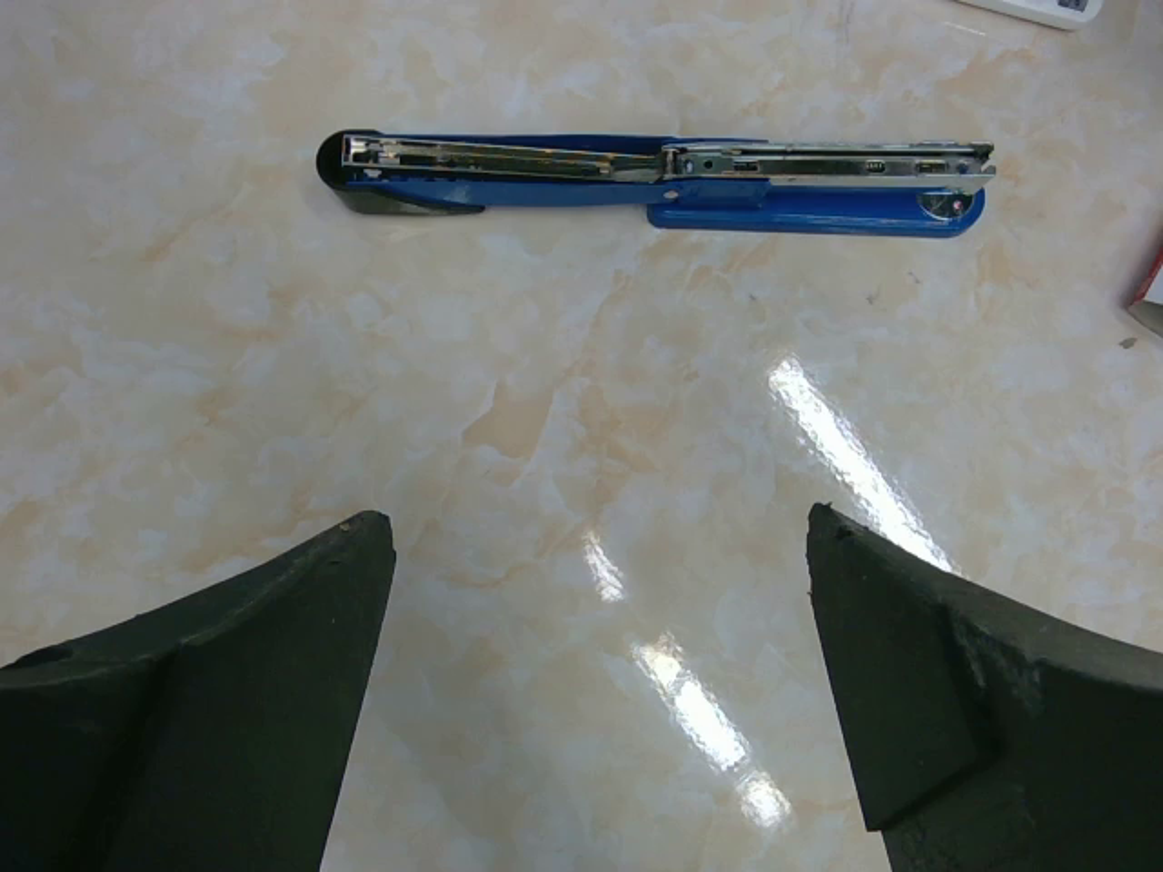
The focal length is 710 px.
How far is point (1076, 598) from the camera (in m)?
0.302
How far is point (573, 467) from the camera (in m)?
0.298
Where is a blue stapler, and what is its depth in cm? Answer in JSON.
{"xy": [922, 189], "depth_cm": 30.6}
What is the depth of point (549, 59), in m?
0.325
